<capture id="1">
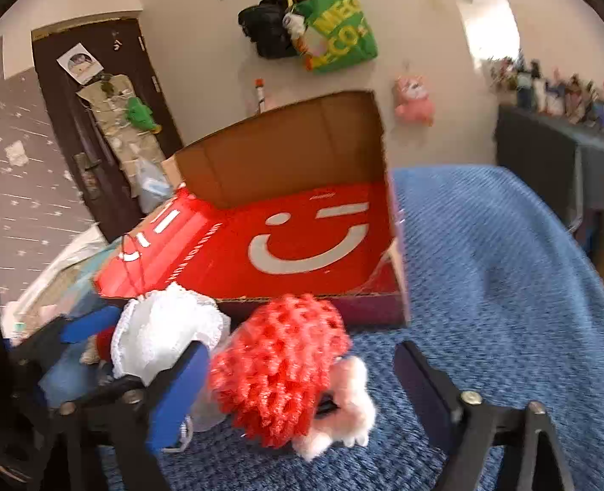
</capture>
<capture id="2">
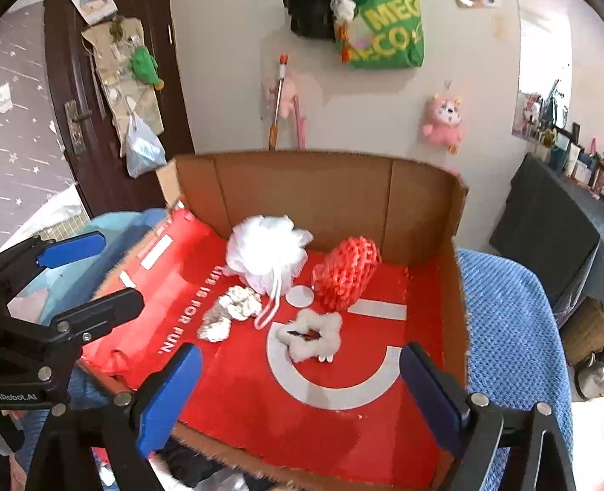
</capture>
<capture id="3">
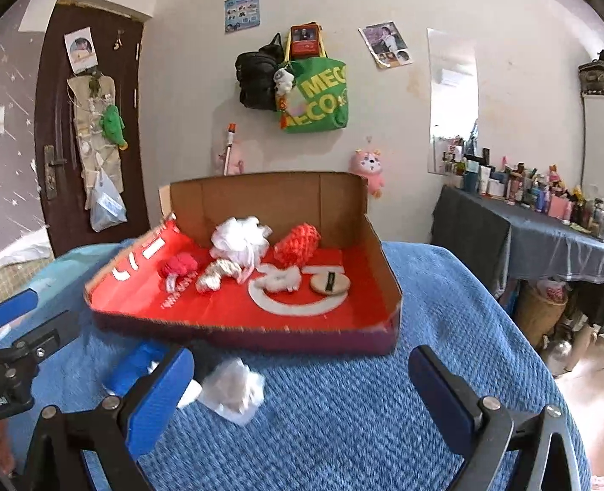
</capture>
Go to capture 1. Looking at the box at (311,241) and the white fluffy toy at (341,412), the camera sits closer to the white fluffy toy.
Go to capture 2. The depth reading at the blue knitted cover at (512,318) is 234 mm.
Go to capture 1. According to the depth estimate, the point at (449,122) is 990 mm from the camera.
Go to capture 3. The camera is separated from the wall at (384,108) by 1164 mm.
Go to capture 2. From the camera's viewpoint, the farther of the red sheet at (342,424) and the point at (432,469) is the red sheet at (342,424).
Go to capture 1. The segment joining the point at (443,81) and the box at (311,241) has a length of 1158 mm.
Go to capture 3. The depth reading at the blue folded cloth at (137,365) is 197 mm.
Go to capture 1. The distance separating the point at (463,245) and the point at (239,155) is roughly 338 mm.
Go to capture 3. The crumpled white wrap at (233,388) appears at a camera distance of 189 mm.
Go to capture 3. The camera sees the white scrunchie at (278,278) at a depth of 357 mm.
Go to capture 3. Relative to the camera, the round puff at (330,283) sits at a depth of 340 mm.
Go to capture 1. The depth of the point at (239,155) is 390 mm.
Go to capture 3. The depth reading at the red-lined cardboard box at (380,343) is 219 mm.
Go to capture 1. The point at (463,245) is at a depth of 200 mm.
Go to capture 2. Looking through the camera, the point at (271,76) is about 1075 mm away.
